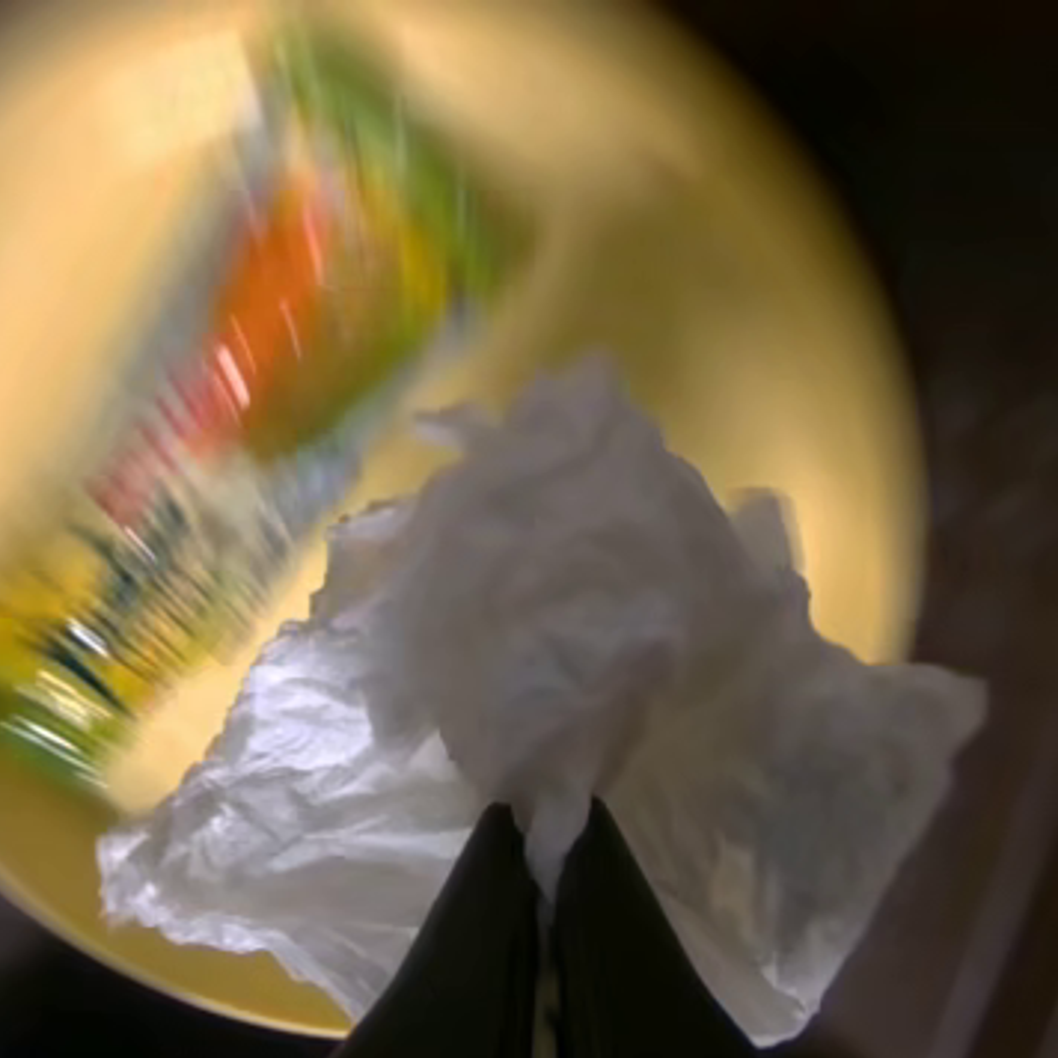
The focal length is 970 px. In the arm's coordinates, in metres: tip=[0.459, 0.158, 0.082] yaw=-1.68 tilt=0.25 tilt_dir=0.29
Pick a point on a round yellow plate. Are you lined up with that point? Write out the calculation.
Round yellow plate: at (31, 164)
Where the gripper would land: (575, 625)
Gap right in the picture ≈ -0.088 m
Gap up in the picture ≈ 0.080 m
Picture right, in the arm's axes = (cos(yaw), sin(yaw)) = (cos(-1.68), sin(-1.68)) = (-0.109, -0.994)
Picture up, in the arm's axes = (-sin(yaw), cos(yaw)) = (0.994, -0.109)
Move = gap right × picture right + gap up × picture up = -0.088 × (-0.109, -0.994) + 0.080 × (0.994, -0.109) = (0.089, 0.079) m
Goal = tip + move = (0.459, 0.158) + (0.089, 0.079) = (0.548, 0.237) m
Distance to move = √(0.089² + 0.079²) = 0.119 m
Lined up (within 0.02 m)? 0.119 ≥ 0.02, so no
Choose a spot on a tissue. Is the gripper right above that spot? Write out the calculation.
Tissue: at (557, 652)
Where the gripper would land: (575, 625)
Gap right in the picture ≈ 0.002 m
Gap up in the picture ≈ 0.022 m, after correcting for the viewing angle (in raw pixels, the point is below the landing spot)
Picture right, in the arm's axes = (cos(yaw), sin(yaw)) = (cos(-1.68), sin(-1.68)) = (-0.109, -0.994)
Picture up, in the arm's axes = (-sin(yaw), cos(yaw)) = (0.994, -0.109)
Move = gap right × picture right + gap up × picture up = 0.002 × (-0.109, -0.994) + 0.022 × (0.994, -0.109) = (0.022, -0.004) m
Goal = tip + move = (0.459, 0.158) + (0.022, -0.004) = (0.481, 0.154) m
Distance to move = √(0.022² + (-0.004)²) = 0.022 m
Lined up (within 0.02 m)? 0.022 ≥ 0.02, so no
